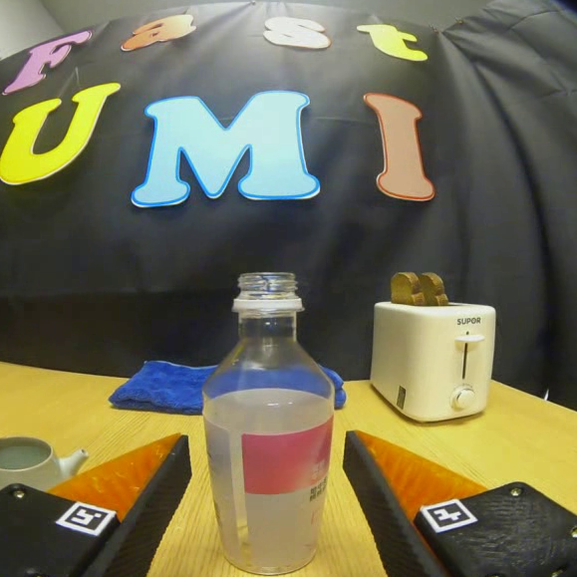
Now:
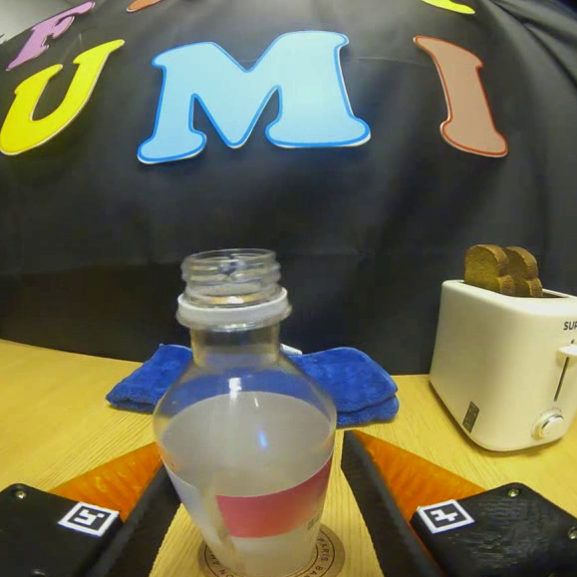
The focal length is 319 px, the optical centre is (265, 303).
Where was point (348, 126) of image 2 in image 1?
[302, 181]
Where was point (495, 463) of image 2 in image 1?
[429, 432]
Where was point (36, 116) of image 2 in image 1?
[36, 149]
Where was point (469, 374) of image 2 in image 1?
[396, 366]
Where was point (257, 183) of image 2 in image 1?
[229, 228]
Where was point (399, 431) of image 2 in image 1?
[349, 414]
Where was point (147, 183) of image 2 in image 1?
[138, 223]
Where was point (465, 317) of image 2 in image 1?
[390, 325]
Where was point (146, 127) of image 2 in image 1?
[139, 173]
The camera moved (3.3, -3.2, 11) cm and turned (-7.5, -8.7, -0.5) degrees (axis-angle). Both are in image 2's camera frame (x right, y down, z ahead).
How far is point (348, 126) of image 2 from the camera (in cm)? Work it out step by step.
In image 1: (302, 181)
Lens distortion: too large to triangulate
Depth by eye ≈ 38.4 cm
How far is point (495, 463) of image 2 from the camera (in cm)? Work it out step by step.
In image 1: (429, 432)
Lens distortion: too large to triangulate
Depth by eye ≈ 19.7 cm
